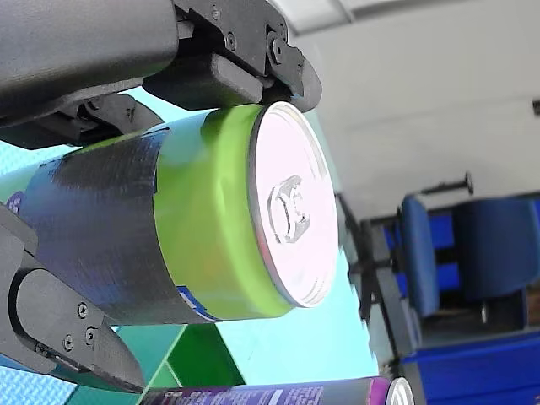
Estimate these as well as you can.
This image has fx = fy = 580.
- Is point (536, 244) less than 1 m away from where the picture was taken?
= No
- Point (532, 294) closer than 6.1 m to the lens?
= Yes
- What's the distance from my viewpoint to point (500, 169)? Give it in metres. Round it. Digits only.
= 2.3
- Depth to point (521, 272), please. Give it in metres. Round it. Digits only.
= 2.1
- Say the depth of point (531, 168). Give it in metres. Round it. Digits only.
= 2.2
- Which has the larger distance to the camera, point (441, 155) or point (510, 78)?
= point (441, 155)
